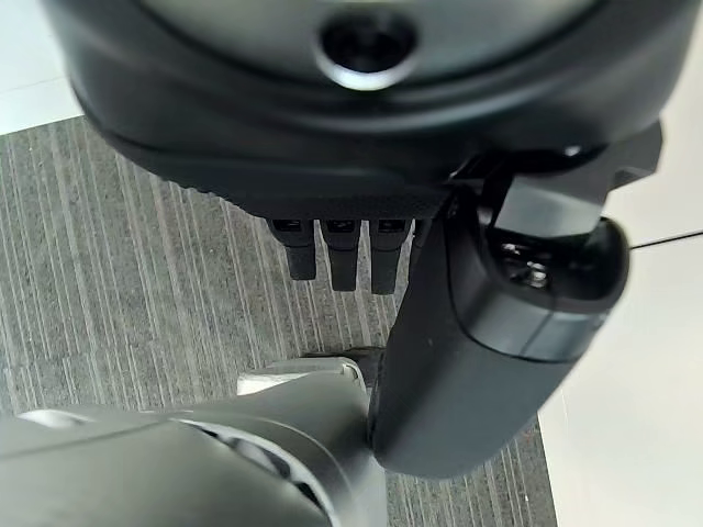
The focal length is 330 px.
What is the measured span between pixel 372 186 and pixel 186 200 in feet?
1.93

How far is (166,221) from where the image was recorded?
0.55m

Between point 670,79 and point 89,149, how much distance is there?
0.72m

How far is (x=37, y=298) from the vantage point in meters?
0.51

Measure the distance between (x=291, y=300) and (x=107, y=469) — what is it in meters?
0.51

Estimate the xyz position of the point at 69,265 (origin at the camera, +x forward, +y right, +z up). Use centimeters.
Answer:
(51.4, -46.3, 1.7)

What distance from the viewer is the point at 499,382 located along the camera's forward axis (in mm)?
63

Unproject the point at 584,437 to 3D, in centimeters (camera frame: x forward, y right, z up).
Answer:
(44.1, 28.8, -21.5)

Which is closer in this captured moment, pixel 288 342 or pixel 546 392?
pixel 546 392

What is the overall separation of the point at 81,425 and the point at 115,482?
2.3 centimetres

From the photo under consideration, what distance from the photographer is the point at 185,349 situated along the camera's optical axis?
529 millimetres

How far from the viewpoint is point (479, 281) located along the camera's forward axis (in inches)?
2.12

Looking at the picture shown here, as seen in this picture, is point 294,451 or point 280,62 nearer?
point 280,62

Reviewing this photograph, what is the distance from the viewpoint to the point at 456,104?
0.05 meters

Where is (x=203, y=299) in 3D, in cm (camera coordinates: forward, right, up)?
(54.1, -26.7, -3.8)

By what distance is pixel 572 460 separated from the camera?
18.83 inches

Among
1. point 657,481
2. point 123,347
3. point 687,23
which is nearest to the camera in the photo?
point 687,23

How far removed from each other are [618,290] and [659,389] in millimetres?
368

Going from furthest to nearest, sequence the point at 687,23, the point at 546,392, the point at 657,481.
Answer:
the point at 657,481 > the point at 546,392 > the point at 687,23

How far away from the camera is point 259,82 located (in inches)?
1.77

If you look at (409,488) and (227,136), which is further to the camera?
(409,488)

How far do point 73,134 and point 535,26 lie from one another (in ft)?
2.41

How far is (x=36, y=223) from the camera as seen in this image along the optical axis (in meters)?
0.52
